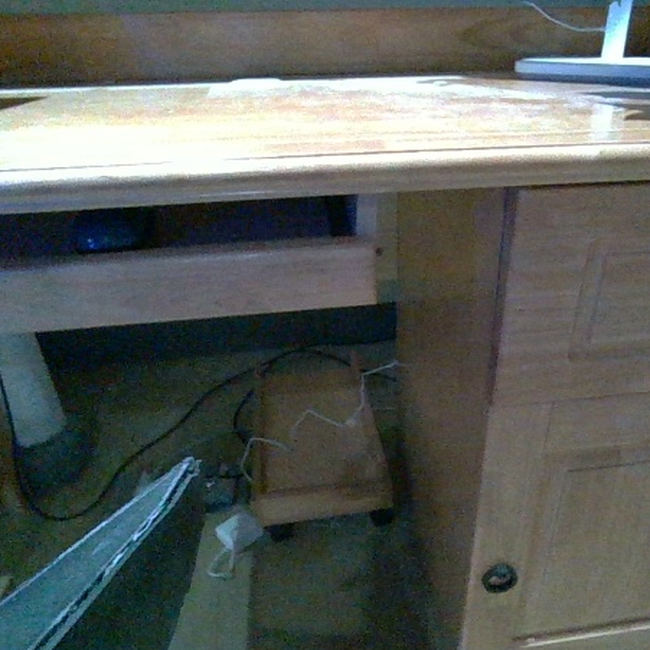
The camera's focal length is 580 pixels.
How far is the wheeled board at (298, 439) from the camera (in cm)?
112.8
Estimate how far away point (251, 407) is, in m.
1.371
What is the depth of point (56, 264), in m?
0.368
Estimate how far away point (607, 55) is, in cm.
75.9
